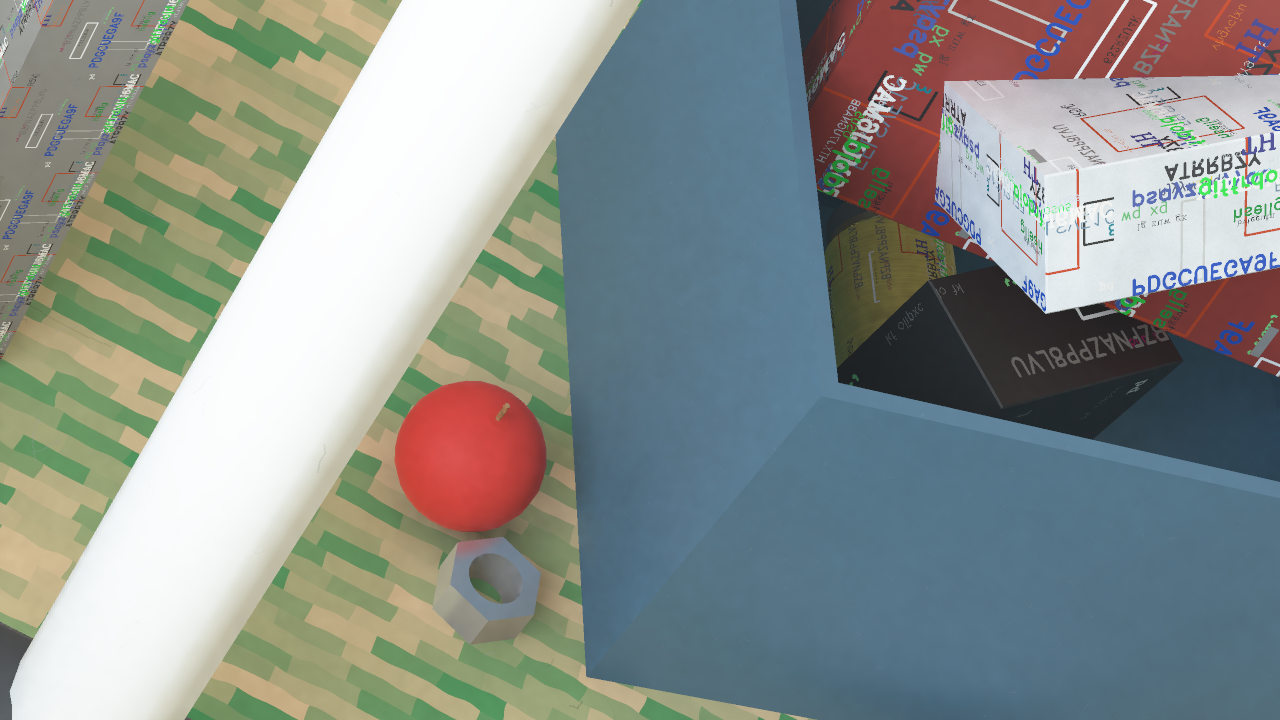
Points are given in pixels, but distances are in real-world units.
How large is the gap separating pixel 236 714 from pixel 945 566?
294 millimetres

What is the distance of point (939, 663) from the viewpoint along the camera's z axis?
1529mm

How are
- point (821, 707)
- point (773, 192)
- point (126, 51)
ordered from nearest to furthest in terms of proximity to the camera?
1. point (126, 51)
2. point (773, 192)
3. point (821, 707)

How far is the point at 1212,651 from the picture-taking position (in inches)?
60.39

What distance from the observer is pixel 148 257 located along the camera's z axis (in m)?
1.548

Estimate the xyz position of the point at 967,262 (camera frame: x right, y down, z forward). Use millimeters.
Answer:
(161, -48, 1762)

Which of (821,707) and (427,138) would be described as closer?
(427,138)

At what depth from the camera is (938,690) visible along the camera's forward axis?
1.547 m

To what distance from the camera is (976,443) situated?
1.394 metres

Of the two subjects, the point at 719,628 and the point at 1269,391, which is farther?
the point at 1269,391

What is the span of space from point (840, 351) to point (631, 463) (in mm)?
165

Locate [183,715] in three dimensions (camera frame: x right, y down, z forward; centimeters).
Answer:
(-15.1, 11.8, 118.3)

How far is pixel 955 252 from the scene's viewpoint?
5.783 feet

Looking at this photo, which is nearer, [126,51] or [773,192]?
[126,51]

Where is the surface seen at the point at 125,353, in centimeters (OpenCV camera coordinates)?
(-21.8, -0.3, 151.3)

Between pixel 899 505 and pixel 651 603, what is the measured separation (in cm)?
11.8

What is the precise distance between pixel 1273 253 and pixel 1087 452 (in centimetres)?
12.0

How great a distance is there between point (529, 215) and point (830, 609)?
0.274 m

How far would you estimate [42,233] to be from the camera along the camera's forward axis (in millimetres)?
1404

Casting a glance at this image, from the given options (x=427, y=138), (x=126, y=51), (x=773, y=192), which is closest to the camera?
(x=427, y=138)

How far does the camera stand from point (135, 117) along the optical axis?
5.215 ft

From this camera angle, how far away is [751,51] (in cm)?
149.5

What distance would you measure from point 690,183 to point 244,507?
47.0 cm
